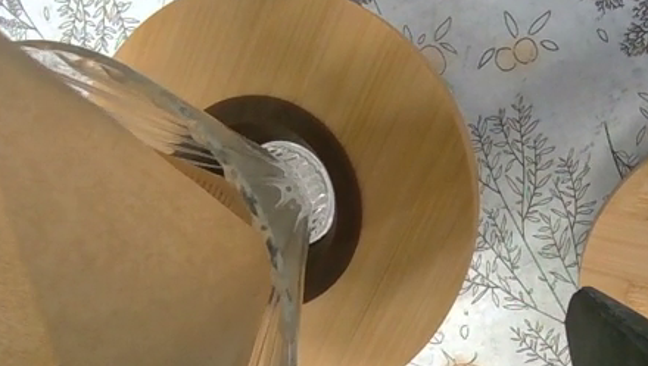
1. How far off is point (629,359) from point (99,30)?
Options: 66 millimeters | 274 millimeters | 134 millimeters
274 millimeters
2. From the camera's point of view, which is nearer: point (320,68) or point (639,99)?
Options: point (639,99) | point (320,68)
point (320,68)
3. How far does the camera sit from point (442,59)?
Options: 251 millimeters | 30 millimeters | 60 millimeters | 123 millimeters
251 millimeters
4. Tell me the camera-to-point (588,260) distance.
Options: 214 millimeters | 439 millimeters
214 millimeters
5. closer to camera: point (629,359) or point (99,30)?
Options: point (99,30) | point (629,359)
point (629,359)
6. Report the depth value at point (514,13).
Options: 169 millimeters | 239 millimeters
239 millimeters
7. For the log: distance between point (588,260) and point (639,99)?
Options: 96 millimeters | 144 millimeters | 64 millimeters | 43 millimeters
64 millimeters
